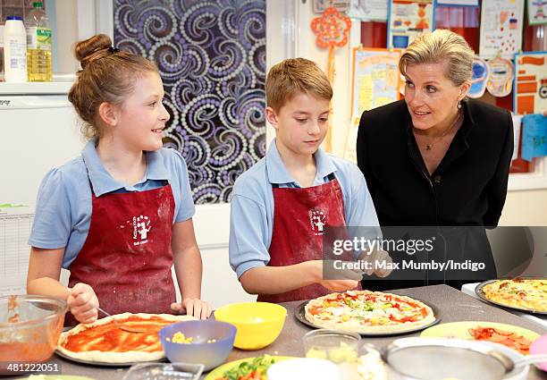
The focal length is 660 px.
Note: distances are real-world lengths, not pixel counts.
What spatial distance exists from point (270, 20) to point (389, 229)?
1.60 metres

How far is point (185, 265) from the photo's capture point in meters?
2.03

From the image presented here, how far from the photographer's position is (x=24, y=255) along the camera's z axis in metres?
2.59

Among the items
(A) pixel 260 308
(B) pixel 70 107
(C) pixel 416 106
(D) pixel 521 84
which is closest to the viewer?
(A) pixel 260 308

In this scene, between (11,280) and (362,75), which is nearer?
(11,280)

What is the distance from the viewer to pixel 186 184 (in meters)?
2.03

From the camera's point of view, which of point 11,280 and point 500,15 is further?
point 500,15

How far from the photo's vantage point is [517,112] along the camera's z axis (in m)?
4.03

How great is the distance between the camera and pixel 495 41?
12.9 ft

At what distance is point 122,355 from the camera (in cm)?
137

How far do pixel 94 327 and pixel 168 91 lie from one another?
2.01 metres

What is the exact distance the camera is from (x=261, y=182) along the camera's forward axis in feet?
6.51

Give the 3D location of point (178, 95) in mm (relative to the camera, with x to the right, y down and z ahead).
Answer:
(-494, -491, 3406)

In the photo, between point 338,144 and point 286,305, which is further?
point 338,144

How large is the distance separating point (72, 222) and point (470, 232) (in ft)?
4.52

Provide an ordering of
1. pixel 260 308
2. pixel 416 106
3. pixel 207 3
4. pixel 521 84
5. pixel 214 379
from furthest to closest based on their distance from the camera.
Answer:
pixel 521 84 > pixel 207 3 > pixel 416 106 > pixel 260 308 > pixel 214 379

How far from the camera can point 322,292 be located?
2020mm

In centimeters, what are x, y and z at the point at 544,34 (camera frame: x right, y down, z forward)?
(168, -96, 407)

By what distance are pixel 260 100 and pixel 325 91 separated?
5.32 feet

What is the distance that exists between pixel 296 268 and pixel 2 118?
1.40 meters

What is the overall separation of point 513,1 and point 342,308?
2915 millimetres

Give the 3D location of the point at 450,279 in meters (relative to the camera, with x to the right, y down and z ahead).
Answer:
(0.62, 0.31, 2.30)

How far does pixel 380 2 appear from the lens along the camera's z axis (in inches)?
142
